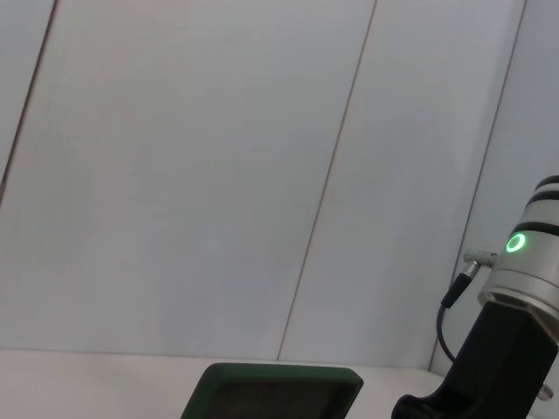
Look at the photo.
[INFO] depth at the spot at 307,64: 674 mm
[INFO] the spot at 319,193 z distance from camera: 726 mm
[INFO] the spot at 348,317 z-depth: 813 mm
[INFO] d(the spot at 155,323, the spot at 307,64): 367 mm
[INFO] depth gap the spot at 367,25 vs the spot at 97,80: 200 mm
